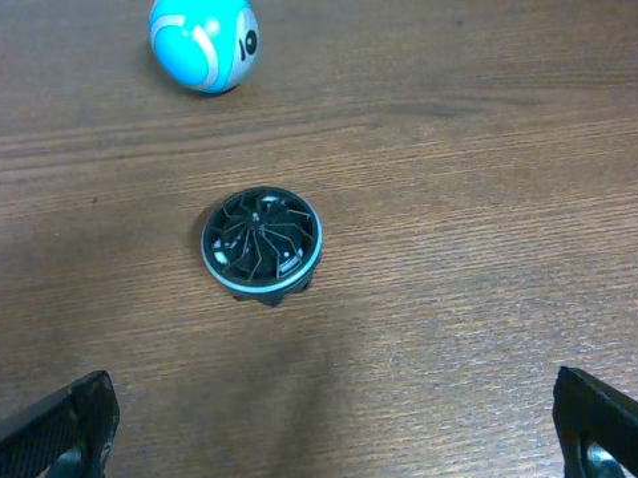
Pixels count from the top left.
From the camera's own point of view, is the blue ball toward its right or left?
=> left
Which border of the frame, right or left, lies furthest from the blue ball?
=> right
